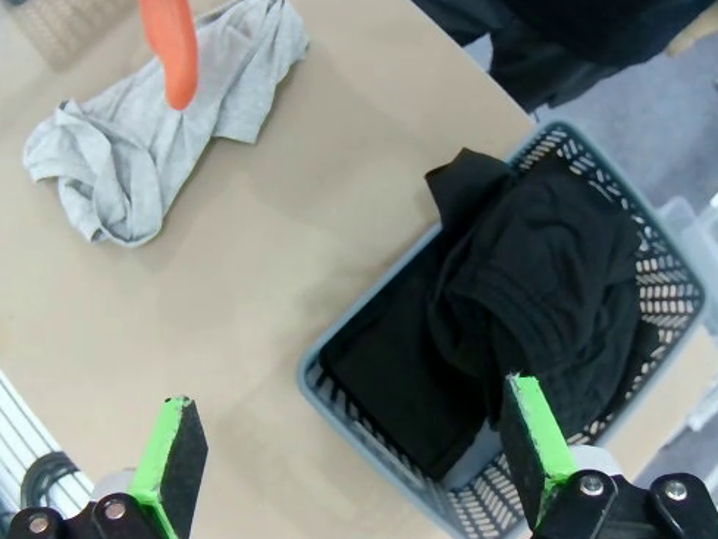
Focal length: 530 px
In the depth comparison of the spot at pixel (328, 381) and the black bottoms at (538, 275), the closer one is the black bottoms at (538, 275).
Seen from the camera, the spot at pixel (319, 80) lies at a depth of 0.519 m.
Along the optical axis, the spot at pixel (436, 52) lies beyond the spot at pixel (442, 478) by 0.083 m.
